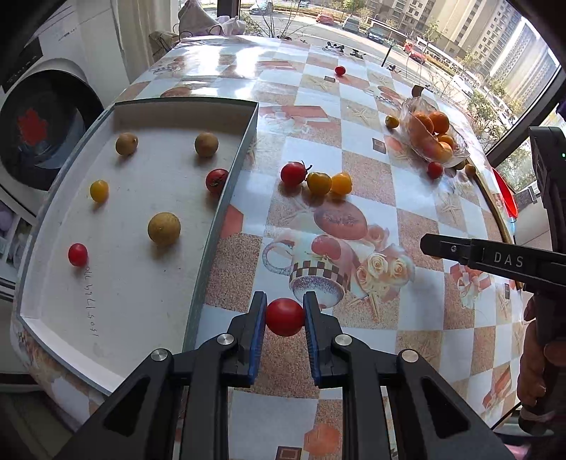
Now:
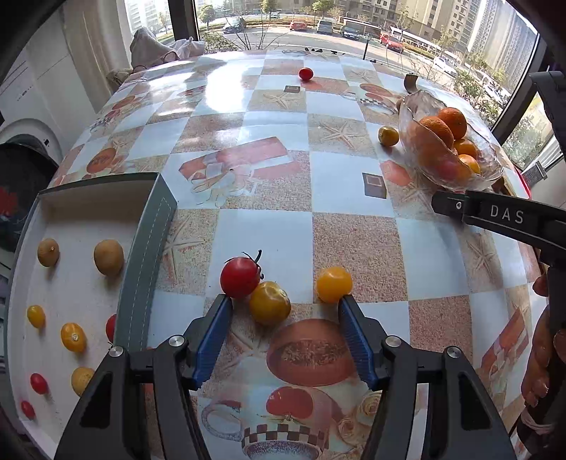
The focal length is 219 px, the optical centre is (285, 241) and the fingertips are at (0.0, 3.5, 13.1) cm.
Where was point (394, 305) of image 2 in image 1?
[387, 206]
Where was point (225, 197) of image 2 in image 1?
[289, 131]
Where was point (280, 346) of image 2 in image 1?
[322, 210]
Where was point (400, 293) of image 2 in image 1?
[391, 201]
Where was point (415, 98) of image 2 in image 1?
[415, 102]
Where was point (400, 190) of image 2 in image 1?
[395, 152]
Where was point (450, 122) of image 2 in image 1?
[435, 119]
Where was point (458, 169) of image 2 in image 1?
[437, 150]
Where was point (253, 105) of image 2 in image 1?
[303, 83]
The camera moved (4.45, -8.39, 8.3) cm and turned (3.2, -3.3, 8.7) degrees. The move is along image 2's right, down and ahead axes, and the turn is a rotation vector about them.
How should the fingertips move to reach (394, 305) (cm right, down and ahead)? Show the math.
Same point in image 1: (387, 206)
Lens distortion: too large to triangulate
Estimated depth ≈ 12.6 cm
Right of the camera ≈ 7.1 cm
Down from the camera ≈ 4.1 cm
Offset = (right, down, depth) - fingertips = (7.1, 4.1, 12.6) - (0.0, 3.5, 13.1) = (7.1, 0.6, -0.5) cm
Between the fingers? no
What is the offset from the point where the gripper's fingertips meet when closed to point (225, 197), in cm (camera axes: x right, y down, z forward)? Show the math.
Same point in image 1: (289, 131)
Lens distortion: small
Corrected for the turn = (289, 131) rotated by (-3.2, 3.3, -8.7) degrees = (286, 146)
Shift in x = 286 - 225 = 61 px
Pixels from centre = 286 - 285 = 1 px
Depth = (focal length × move right - pixels from centre × move ahead) / shift = (219 × 4.45 - 1 × 8.3) / 61 = (974.55 - 8.3) / 61 = 966.25 / 61 = 15.8 cm
Right of the camera ≈ -4.5 cm
Down from the camera ≈ -3.4 cm
Offset = (right, down, depth) - fingertips = (-4.5, -3.4, 15.8) - (0.0, 3.5, 13.1) = (-4.5, -6.9, 2.7) cm
Between the fingers? no
